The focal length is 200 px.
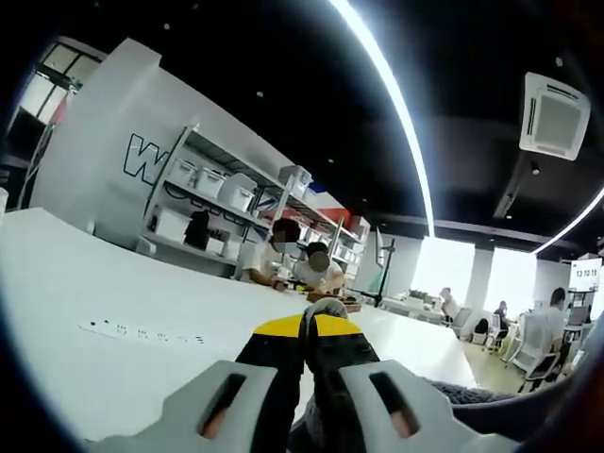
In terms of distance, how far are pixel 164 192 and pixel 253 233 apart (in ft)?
4.76

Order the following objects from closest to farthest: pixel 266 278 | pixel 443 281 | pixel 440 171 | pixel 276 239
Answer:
pixel 266 278, pixel 276 239, pixel 440 171, pixel 443 281

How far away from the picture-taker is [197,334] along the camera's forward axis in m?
0.34

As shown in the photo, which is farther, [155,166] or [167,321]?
[155,166]

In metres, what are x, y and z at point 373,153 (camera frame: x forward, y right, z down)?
(2.823, 1.047, -1.123)

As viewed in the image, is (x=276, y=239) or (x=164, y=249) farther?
(x=164, y=249)

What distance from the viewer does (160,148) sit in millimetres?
1808

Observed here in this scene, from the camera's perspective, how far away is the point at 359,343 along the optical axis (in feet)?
0.23

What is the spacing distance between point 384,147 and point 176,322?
3.03 meters

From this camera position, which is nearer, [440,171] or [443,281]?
[440,171]

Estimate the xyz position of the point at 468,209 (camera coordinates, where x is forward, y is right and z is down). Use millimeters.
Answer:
(3258, 3544, -346)

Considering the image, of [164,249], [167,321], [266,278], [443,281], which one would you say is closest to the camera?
[167,321]

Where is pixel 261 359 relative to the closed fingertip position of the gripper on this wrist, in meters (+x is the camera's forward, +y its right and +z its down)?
(-0.062, -0.014, 0.000)

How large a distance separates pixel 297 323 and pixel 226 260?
7.011 ft

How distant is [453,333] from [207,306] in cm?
157.4

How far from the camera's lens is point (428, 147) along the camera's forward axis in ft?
7.58

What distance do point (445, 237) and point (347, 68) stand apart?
5.24 metres

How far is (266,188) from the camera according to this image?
2.87 m

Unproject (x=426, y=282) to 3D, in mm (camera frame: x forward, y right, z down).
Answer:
(4622, 3323, 1564)

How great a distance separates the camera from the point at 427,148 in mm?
2337

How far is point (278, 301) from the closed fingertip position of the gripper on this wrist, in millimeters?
867

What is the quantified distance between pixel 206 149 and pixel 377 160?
8.249 feet

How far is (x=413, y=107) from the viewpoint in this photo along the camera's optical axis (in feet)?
5.90

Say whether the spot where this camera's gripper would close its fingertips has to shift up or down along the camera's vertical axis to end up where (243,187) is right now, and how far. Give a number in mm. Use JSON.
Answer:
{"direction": "up", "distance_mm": 481}

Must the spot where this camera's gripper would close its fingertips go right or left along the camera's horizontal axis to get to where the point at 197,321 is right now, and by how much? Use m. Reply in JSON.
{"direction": "left", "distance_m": 0.261}

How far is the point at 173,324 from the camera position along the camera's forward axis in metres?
0.32

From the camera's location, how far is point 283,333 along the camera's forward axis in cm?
8.3
